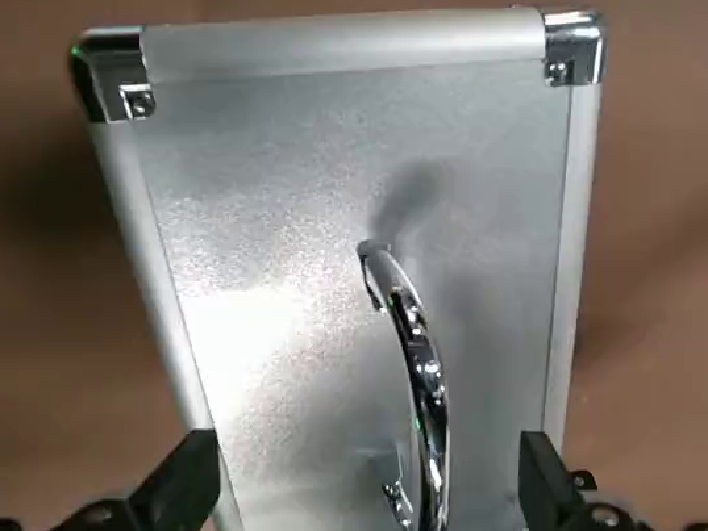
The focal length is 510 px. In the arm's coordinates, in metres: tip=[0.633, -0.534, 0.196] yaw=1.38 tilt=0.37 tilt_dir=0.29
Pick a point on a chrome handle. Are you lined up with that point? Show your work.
Chrome handle: pixel (416, 384)
Going straight down, the gripper lands at: (361, 372)
Offset right in the image ≈ 0.013 m
Offset up in the image ≈ 0.025 m, ignoring height (the point only appears below the landing spot because of the viewpoint)
Image right, in the arm's axes = (cos(yaw), sin(yaw)) = (cos(1.38), sin(1.38)) = (0.190, 0.982)
Image up, in the arm's axes = (-sin(yaw), cos(yaw)) = (-0.982, 0.190)
Move = offset right × image right + offset up × image up = 0.013 × (0.190, 0.982) + 0.025 × (-0.982, 0.190) = (-0.022, 0.018) m
Target = tip + move = (0.633, -0.534) + (-0.022, 0.018) = (0.611, -0.516) m
Distance to move = √((-0.022)² + 0.018²) = 0.028 m
Lined up (within 0.02 m)? 0.028 ≥ 0.02, so no
